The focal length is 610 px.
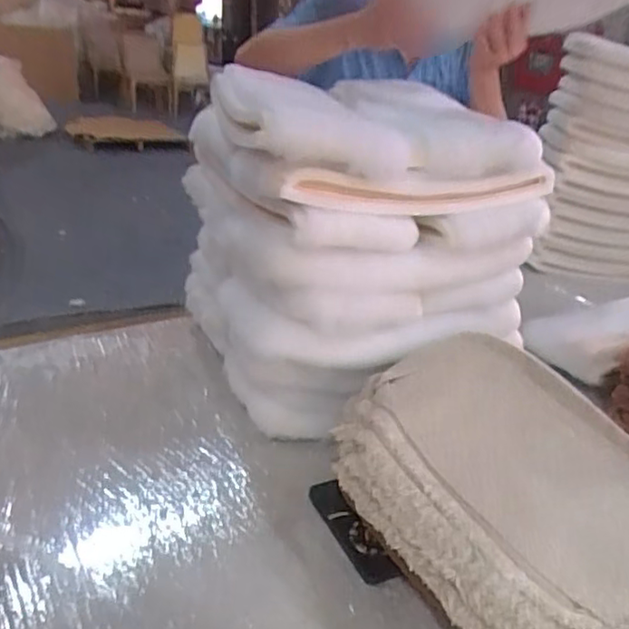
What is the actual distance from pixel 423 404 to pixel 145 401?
0.492m

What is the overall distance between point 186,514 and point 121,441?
7.39 inches

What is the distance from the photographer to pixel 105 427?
0.954 m

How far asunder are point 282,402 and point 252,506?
0.163 m

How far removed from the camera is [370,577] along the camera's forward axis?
731mm

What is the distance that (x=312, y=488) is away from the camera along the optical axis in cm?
84.5

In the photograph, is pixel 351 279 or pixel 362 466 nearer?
pixel 362 466

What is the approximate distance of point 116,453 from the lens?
0.899 m

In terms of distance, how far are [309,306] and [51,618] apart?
464 millimetres

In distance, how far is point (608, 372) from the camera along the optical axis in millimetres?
1119

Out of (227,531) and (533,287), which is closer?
(227,531)

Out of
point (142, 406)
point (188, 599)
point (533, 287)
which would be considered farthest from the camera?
point (533, 287)

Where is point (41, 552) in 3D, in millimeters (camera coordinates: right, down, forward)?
(-323, 281, 720)

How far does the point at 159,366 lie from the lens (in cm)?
110.9

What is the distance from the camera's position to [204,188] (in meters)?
0.993

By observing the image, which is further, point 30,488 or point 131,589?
point 30,488

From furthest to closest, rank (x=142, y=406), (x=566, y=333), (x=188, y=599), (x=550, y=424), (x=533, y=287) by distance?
1. (x=533, y=287)
2. (x=566, y=333)
3. (x=142, y=406)
4. (x=550, y=424)
5. (x=188, y=599)

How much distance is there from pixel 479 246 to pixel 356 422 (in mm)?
323

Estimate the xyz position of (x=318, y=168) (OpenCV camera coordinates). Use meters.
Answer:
(0.005, -0.176, 0.732)

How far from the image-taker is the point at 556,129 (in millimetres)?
1574

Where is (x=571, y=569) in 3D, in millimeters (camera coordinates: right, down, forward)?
(246, 244, 583)

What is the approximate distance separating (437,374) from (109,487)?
0.466 metres

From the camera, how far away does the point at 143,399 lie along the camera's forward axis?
1024 millimetres
